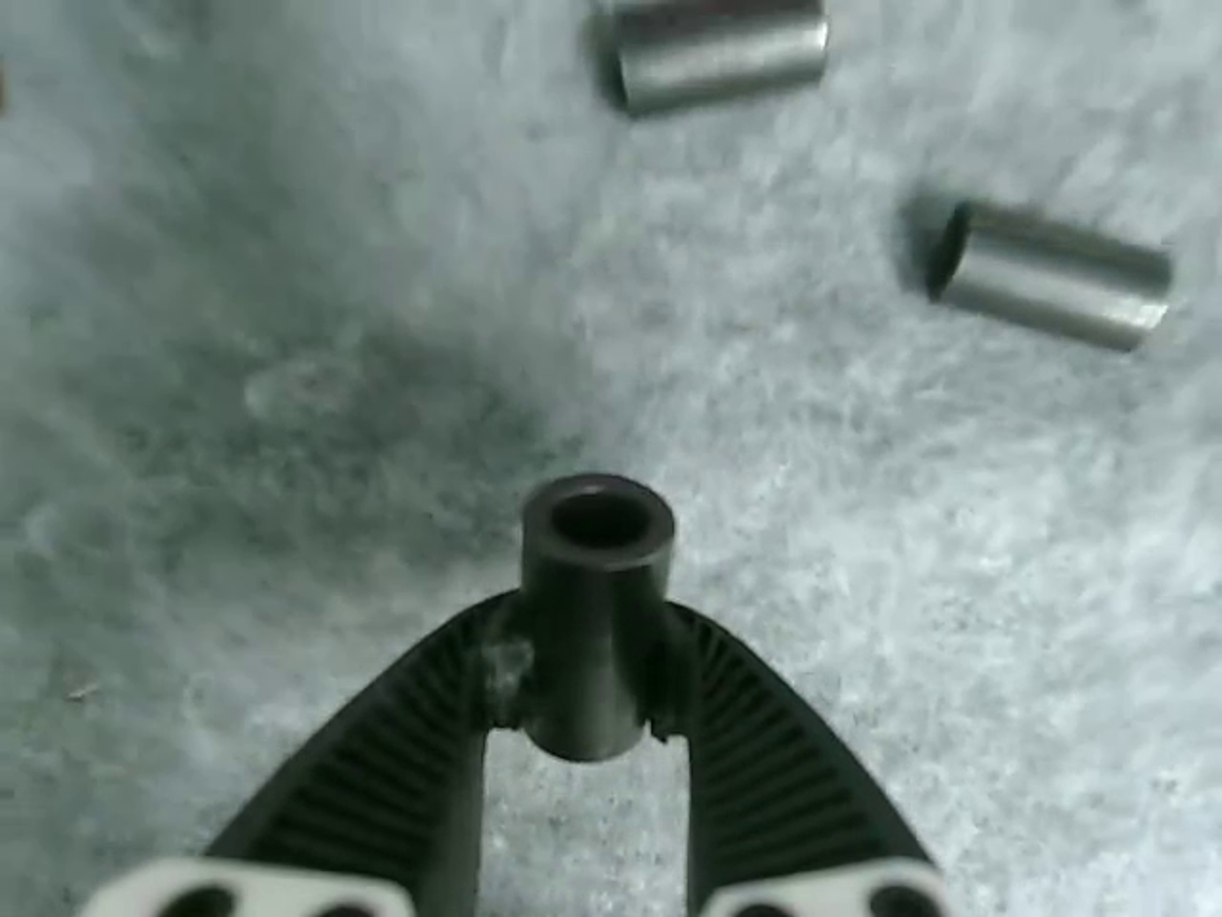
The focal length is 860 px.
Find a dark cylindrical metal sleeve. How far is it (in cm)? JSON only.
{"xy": [1016, 266], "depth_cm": 14.7}
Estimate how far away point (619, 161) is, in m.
0.161
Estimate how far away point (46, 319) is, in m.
0.165
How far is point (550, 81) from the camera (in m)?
0.161
